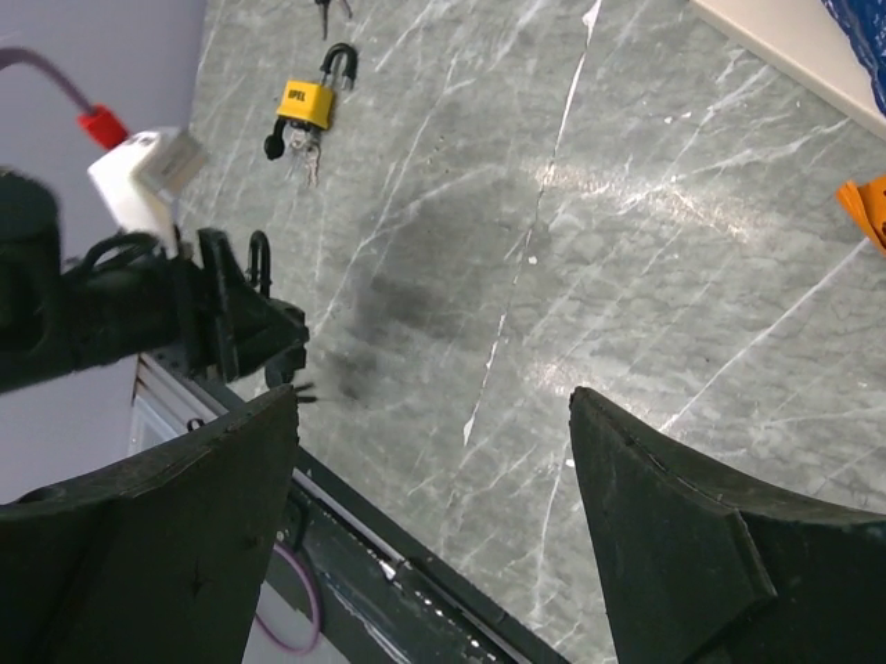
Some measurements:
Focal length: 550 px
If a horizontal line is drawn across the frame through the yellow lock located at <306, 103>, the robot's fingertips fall below it.
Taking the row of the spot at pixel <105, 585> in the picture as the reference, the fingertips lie above it.
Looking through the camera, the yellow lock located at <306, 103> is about 48.7 centimeters away.
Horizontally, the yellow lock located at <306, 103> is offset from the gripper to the left.
